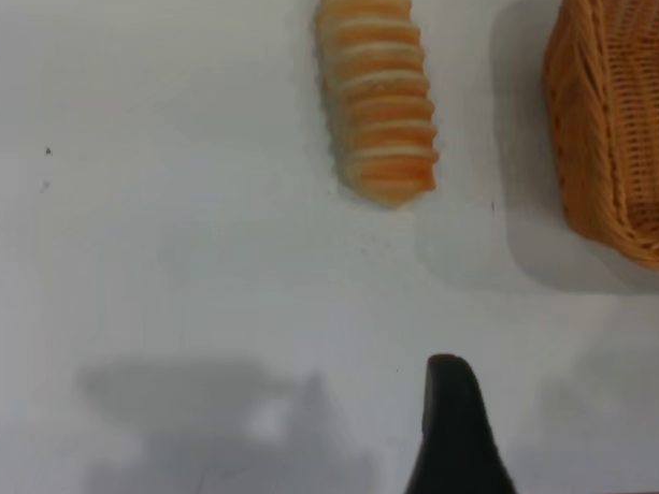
Give me the range from the camera to the point at (131, 183). Answer in cm. A rough figure will do. Leave out the unit. Answer: 39
I need to know if the point at (362, 309) is closer than 80cm to the camera. Answer: Yes.
How far off is the point at (424, 354) from whoever took this picture in cm? A rough figure will do. Leave out the unit. Answer: 40
Quick one: depth of the point at (352, 97) in cm? A rough figure will do. Leave out the unit. Answer: 39
Give the depth of the point at (247, 182) relative to the camera. Answer in cm. A rough figure will do. Leave out the unit. Answer: 40
